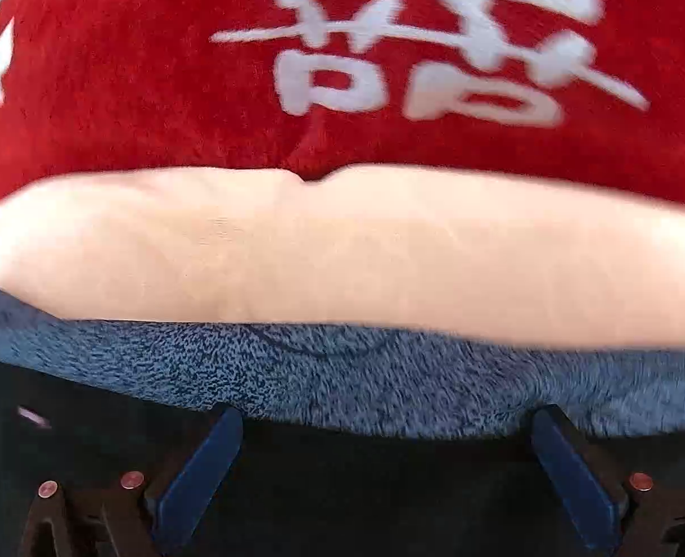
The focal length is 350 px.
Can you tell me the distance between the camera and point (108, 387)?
13.2 centimetres

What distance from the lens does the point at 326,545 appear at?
0.329 feet

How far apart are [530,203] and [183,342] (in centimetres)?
15.5

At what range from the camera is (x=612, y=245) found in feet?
0.42

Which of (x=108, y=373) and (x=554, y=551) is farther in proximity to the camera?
(x=108, y=373)

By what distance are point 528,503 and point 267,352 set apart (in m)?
0.11

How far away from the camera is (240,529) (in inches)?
4.11

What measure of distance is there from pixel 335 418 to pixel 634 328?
0.14 meters

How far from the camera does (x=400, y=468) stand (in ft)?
0.36

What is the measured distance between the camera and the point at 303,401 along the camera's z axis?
4.72 inches

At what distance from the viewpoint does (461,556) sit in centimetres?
9.0

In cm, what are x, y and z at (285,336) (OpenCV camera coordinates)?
(-2.1, 2.0, 12.3)

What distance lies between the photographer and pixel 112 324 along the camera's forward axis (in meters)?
0.13

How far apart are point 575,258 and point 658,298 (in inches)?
2.34

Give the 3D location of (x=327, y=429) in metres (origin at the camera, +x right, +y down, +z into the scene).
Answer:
(-0.006, 0.055, 0.119)

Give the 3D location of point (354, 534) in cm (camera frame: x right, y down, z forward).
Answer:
(0.2, 9.2, 10.1)

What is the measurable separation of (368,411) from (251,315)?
56 mm

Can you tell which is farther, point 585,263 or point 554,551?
point 585,263

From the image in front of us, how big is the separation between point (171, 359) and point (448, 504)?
4.71 inches

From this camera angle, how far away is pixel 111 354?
131 millimetres
